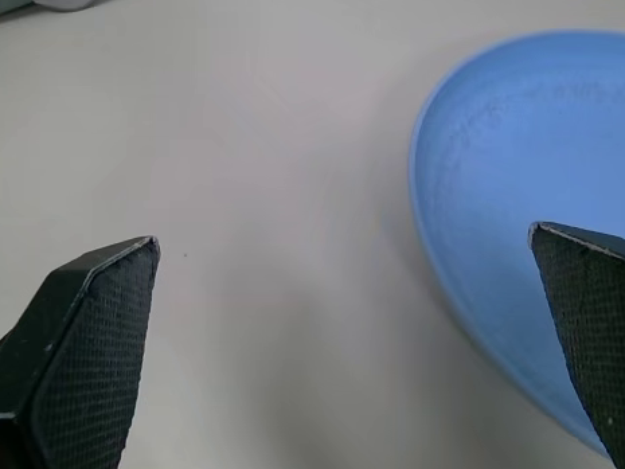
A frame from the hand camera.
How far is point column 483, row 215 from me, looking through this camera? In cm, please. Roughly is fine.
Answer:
20 cm
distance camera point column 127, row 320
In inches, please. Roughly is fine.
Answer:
3 in
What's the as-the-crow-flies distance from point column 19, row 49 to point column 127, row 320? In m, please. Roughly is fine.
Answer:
0.21 m
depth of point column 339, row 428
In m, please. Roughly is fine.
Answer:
0.16 m
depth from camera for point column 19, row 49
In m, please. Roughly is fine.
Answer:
0.23 m
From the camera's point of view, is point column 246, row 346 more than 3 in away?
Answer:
yes
